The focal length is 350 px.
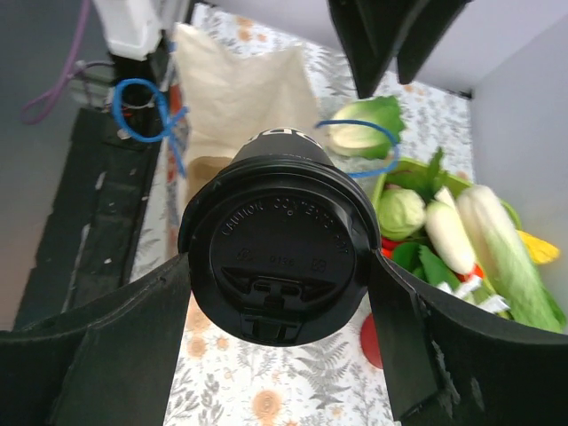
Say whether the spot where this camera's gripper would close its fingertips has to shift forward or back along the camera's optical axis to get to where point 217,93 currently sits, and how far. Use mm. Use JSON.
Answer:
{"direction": "forward", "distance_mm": 284}

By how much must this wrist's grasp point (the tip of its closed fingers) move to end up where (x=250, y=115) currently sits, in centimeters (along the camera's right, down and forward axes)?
(-4.7, -16.3, 34.9)

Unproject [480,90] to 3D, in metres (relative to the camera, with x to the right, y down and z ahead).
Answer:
(0.508, -0.328, 0.893)

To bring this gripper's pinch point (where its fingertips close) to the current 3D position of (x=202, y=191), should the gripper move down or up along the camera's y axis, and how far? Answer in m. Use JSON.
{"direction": "up", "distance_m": 0.029}

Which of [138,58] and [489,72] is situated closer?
[138,58]

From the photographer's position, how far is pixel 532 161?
73.0 centimetres

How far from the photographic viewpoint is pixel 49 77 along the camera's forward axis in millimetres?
569

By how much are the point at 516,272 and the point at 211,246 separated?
63.1 cm

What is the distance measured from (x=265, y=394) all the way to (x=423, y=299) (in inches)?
20.52

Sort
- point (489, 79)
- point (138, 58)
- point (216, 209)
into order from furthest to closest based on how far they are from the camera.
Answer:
1. point (489, 79)
2. point (138, 58)
3. point (216, 209)

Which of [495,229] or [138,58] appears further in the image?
[495,229]

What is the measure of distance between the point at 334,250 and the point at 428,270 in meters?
0.46

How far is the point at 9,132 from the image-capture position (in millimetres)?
526

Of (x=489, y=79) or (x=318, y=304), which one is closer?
(x=318, y=304)

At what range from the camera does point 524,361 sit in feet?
0.17

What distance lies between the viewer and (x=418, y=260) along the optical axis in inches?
22.77

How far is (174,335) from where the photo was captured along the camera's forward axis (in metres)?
0.12

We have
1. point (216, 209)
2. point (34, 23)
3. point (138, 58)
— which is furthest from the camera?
point (34, 23)

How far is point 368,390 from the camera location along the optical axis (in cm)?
60.0

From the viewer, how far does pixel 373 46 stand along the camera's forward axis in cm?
25.8

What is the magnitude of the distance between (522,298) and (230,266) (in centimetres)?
63.8

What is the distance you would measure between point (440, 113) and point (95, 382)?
943 millimetres

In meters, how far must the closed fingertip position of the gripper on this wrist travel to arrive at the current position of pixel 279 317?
0.03

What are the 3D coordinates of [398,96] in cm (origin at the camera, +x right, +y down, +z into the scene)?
(27.1, -28.7, 82.6)

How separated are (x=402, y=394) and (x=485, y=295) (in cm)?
62.2

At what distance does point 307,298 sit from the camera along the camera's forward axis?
0.15 m

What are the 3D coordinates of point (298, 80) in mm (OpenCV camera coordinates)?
(17, -165, 420)
